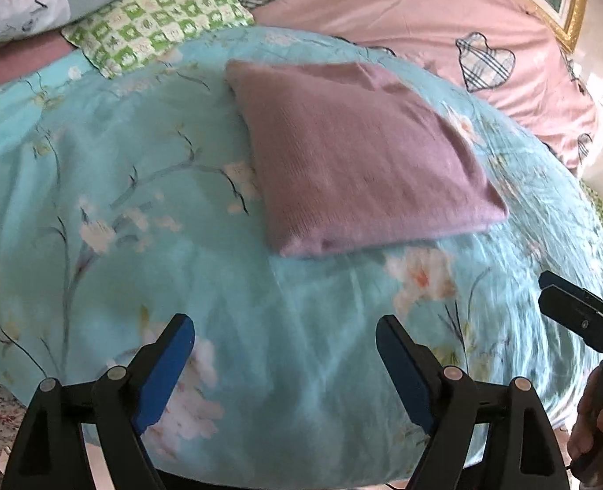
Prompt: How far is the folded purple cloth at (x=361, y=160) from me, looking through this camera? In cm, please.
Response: 17.7 centimetres

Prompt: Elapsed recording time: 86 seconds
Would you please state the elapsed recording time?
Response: The elapsed recording time is 86 seconds.

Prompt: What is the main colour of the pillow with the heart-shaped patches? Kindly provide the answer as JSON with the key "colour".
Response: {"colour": "pink"}

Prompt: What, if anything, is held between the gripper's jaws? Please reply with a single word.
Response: Nothing

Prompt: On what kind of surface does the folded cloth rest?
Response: It rests on a bed covered with floral-patterned bedding.

